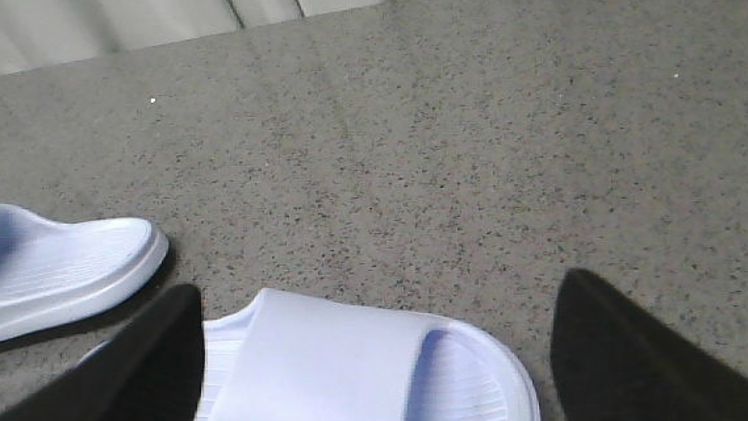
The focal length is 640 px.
[request] How far must I push the gripper forward so the fingertips line up with the slipper located at (32, 272) in mm? No need to be exact. Say it as you would aloud.
[reply] Two hundred sixty-seven millimetres.
[request] What side-to-side motion aligns the claw with the slipper located at (32, 272) in mm? No need to be exact. Say it as you would aloud.
[reply] Two hundred twenty-one millimetres left.
